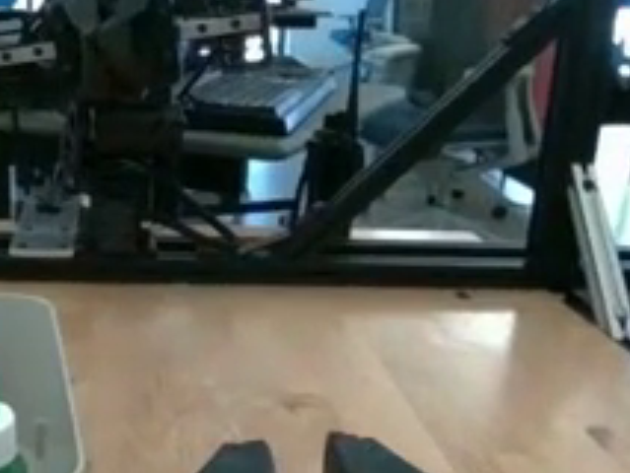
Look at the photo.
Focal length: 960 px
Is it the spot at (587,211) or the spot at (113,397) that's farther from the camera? the spot at (587,211)
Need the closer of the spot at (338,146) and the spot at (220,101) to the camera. the spot at (338,146)
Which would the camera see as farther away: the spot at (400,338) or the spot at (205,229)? the spot at (205,229)
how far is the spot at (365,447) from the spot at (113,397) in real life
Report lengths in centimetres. 46.8 centimetres
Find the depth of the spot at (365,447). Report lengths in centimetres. 10.3 centimetres
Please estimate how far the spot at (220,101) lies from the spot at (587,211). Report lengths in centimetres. 42.6 centimetres
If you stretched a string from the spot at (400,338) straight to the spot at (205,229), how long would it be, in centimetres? 21.4 centimetres
